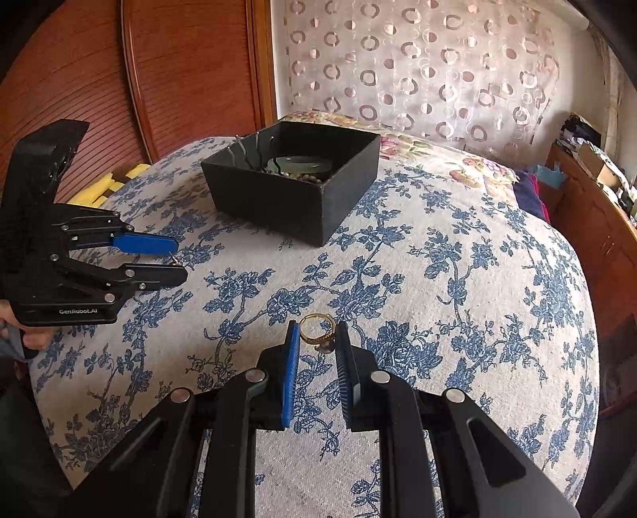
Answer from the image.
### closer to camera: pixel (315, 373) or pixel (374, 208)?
Pixel (315, 373).

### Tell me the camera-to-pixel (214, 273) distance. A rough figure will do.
18 cm.

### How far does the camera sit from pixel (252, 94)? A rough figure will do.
107 cm.

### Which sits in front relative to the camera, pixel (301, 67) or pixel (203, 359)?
Pixel (203, 359).

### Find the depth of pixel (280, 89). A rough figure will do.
185 cm.

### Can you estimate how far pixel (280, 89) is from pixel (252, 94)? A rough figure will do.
107 cm.

